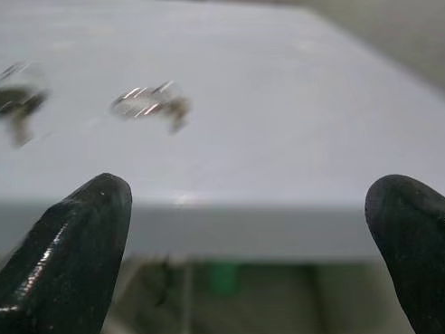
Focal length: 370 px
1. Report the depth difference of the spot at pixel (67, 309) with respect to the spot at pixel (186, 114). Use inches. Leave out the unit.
-8.7
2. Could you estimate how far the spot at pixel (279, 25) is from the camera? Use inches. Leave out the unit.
27.2
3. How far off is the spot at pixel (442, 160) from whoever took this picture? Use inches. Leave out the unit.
10.1
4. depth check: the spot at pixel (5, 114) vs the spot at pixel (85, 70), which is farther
spot at pixel (85, 70)
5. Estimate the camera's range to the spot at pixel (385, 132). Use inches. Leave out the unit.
11.5
